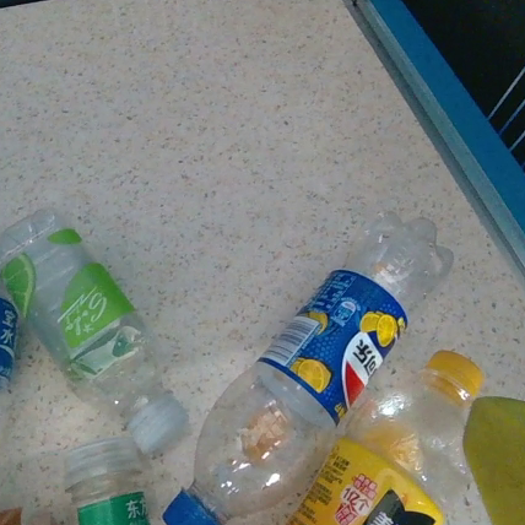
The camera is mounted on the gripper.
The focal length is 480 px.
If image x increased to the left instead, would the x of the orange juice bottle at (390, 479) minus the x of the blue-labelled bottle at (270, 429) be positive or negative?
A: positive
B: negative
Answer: B: negative
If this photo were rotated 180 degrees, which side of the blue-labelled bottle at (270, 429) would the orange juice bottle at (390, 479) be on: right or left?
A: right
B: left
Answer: B: left
